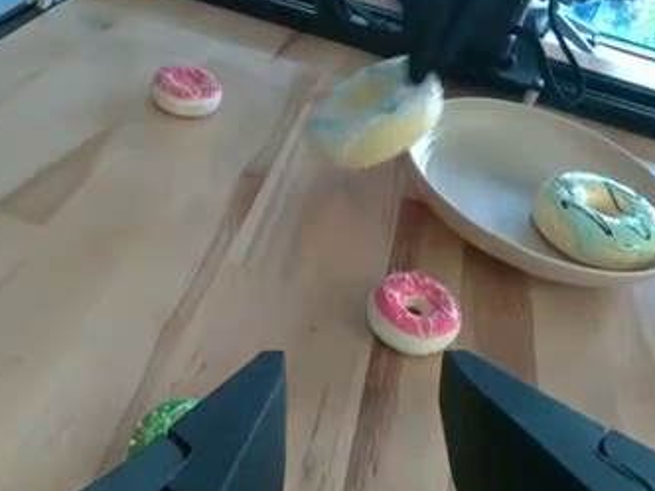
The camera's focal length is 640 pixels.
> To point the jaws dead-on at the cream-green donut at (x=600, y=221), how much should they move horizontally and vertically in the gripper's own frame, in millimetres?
Move 163 millimetres to the right and 55 millimetres down.
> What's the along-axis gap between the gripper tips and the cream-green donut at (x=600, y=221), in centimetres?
28 centimetres.
